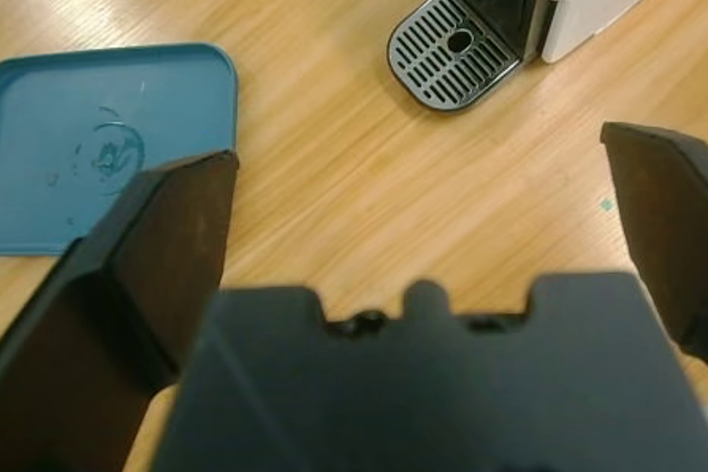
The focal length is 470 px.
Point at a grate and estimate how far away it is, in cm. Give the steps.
Location: (444, 53)
Opposite edges: (411, 16), (482, 95)
Apparent size = √((482 - 411)² + (95 - 16)²) = 106 px
Actual size ≈ 8.2 cm
Distance from the camera = focal length × actual size / apparent size = 470 × 8.2 / 106 = 36.4 cm
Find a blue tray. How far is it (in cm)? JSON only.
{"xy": [64, 127], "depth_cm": 39.7}
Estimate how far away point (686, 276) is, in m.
0.08
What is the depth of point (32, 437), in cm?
6.0
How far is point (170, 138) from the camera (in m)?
0.38
